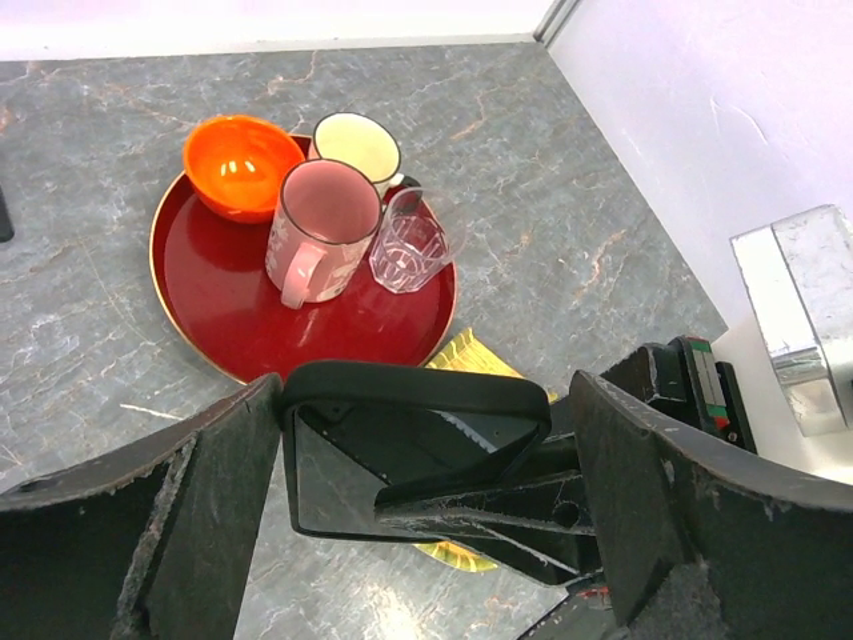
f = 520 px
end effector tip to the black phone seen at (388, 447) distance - 2.8 centimetres
